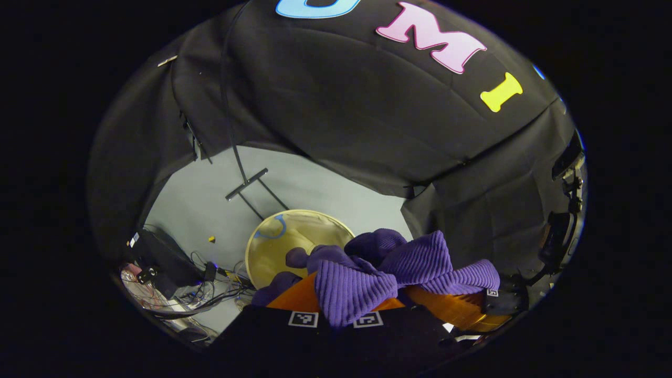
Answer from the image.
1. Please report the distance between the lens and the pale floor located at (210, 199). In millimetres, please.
~578 mm
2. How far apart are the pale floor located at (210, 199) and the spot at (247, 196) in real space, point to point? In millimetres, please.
~181 mm
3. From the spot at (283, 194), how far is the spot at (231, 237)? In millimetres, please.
~302 mm
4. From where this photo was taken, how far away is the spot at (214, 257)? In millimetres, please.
~506 mm
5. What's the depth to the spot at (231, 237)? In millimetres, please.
~556 mm
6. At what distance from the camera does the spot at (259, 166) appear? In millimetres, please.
~679 mm
